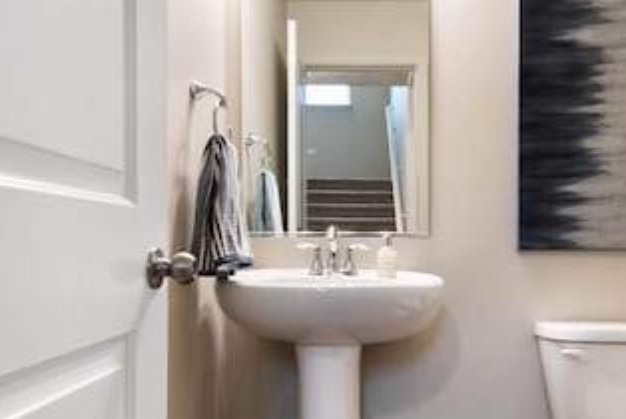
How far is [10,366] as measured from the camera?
1.60 ft

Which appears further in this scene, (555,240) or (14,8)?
(555,240)

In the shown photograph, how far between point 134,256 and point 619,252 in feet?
4.70

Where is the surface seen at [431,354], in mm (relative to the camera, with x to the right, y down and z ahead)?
(368, 446, 1605)

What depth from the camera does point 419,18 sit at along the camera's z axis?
165 cm

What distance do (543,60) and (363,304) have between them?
3.17 ft

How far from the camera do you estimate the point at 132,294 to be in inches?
28.2

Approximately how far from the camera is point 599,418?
139 cm

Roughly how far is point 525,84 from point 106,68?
1303mm

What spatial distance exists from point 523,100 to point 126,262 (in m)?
1.31

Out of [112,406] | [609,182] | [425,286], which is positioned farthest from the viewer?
[609,182]

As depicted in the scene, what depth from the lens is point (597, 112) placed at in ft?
5.14

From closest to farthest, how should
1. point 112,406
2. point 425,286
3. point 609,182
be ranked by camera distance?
point 112,406 → point 425,286 → point 609,182

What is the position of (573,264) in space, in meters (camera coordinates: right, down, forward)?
(0.80, 0.17, 1.58)

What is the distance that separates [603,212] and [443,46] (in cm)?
70

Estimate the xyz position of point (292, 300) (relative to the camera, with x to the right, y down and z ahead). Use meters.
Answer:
(-0.04, 0.20, 1.19)

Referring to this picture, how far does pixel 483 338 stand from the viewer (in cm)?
159

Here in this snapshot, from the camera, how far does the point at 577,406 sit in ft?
4.63

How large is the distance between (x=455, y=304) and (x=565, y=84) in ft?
2.43

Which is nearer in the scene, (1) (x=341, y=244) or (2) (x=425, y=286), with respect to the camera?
(2) (x=425, y=286)

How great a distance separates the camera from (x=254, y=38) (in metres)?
1.73

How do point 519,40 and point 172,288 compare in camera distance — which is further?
point 519,40

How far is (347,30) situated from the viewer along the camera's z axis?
1.70 metres
